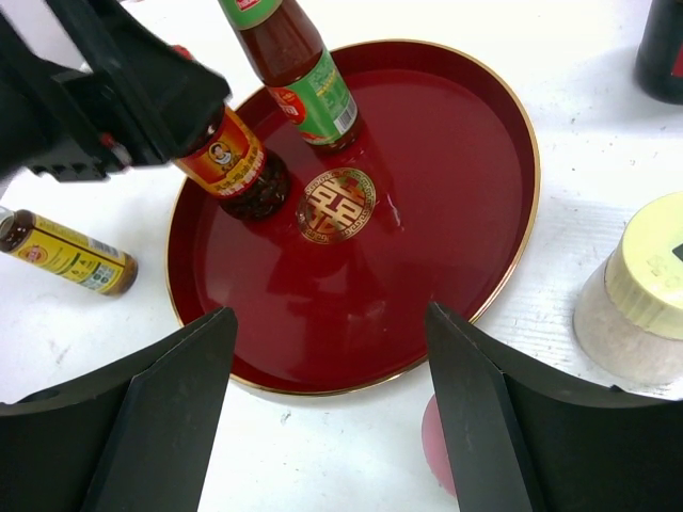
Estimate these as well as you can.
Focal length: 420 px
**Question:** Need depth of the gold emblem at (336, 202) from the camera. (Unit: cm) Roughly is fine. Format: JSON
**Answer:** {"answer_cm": 34}

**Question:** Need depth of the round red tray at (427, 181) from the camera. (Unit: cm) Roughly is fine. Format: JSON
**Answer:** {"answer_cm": 31}

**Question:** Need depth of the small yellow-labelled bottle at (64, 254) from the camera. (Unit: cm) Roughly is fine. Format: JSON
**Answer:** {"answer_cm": 34}

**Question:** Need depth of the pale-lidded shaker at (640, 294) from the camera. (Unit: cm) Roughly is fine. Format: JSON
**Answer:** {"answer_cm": 15}

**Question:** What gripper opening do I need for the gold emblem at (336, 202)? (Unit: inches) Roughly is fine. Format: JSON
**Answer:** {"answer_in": 3}

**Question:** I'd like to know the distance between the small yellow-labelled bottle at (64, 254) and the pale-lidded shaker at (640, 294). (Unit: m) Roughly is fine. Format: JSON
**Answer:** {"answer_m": 0.39}

